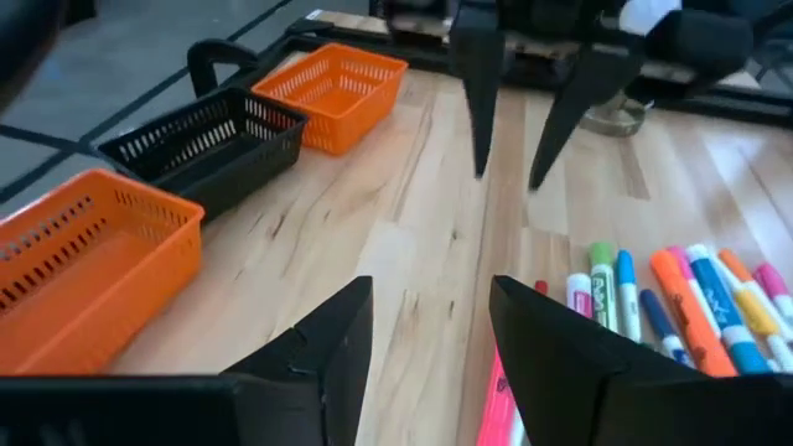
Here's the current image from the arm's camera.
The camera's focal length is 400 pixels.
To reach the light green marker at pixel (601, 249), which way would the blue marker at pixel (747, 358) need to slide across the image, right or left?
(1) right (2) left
2
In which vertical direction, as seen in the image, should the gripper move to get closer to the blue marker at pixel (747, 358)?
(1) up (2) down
2
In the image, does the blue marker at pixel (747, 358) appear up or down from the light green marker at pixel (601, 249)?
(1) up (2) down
2
